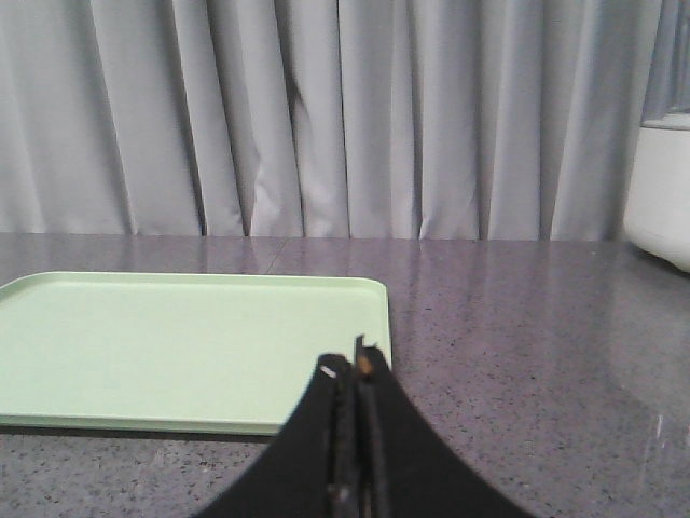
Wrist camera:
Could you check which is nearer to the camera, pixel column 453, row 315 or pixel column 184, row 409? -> pixel column 184, row 409
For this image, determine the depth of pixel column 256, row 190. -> 78.1 centimetres
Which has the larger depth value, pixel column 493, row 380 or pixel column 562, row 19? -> pixel column 562, row 19
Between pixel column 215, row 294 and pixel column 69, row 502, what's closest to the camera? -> pixel column 69, row 502
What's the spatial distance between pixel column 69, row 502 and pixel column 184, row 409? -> 8.3 centimetres
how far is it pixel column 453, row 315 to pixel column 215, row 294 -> 23.4 centimetres
